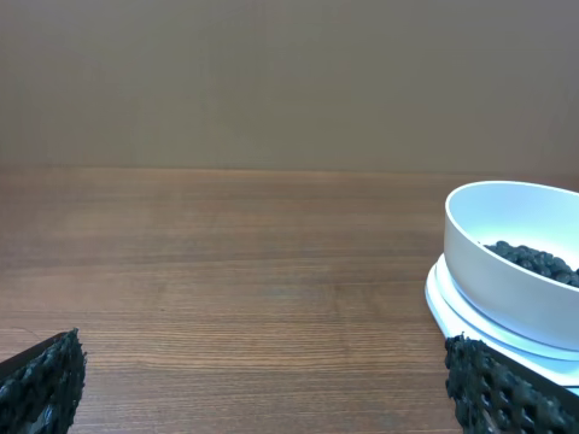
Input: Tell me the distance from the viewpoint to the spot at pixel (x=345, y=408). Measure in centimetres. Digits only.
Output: 26.9
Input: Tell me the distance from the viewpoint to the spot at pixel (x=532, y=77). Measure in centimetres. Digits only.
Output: 58.0
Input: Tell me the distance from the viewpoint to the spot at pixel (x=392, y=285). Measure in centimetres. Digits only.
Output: 38.7
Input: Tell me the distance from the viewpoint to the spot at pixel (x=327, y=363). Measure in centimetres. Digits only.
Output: 30.0
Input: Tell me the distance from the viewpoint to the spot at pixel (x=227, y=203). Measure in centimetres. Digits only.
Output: 51.6
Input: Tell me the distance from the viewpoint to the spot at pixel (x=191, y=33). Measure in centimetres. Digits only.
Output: 51.7
